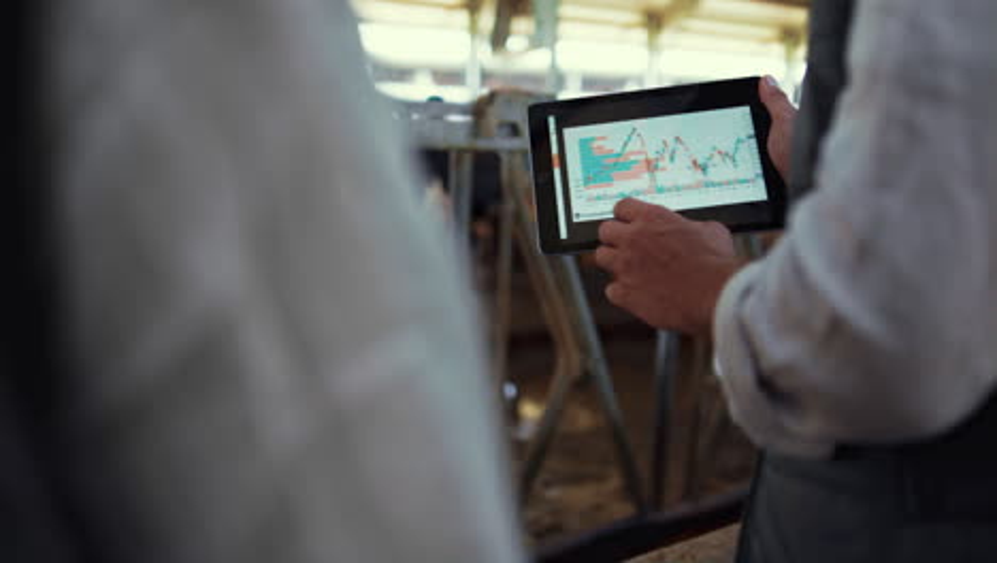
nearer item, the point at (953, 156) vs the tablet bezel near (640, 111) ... The point at (953, 156).
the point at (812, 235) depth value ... 32.5 cm.
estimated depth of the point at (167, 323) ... 23.5 cm.
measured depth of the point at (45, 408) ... 24.8 cm.
